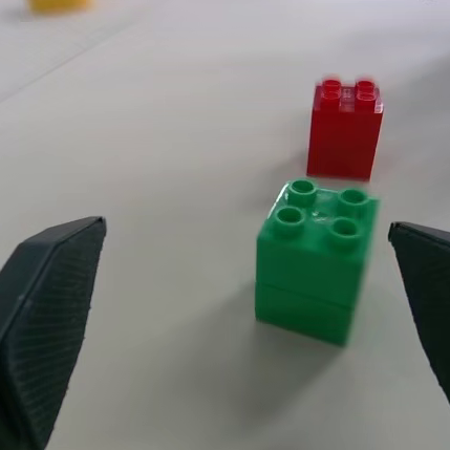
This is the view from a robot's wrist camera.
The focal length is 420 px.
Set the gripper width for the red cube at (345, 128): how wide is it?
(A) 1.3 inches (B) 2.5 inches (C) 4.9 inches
(A)
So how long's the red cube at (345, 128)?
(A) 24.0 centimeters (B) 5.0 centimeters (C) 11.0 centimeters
(B)
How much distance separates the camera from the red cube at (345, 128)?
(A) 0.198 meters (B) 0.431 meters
(A)
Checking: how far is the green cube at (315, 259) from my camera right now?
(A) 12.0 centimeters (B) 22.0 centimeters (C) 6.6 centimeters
(A)
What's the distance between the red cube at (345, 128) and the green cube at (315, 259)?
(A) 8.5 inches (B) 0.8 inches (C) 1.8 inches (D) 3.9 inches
(D)
